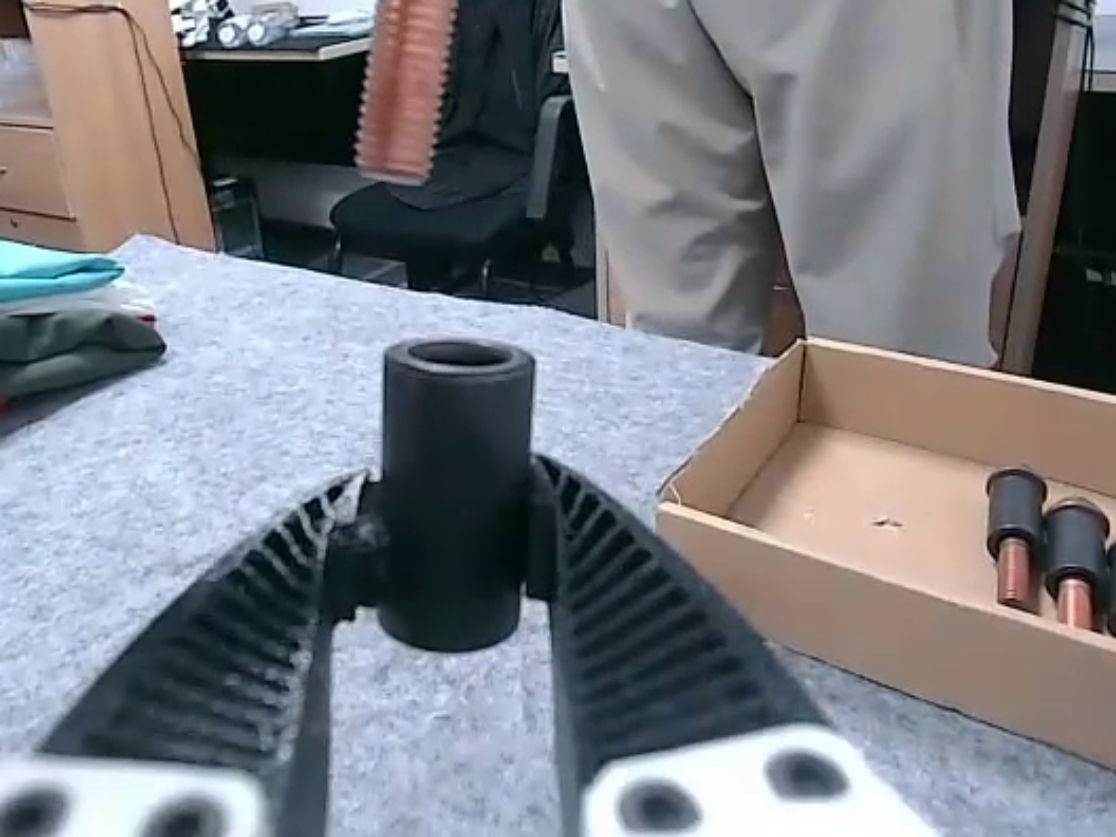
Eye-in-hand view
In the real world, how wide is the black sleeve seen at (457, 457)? 1.9 cm
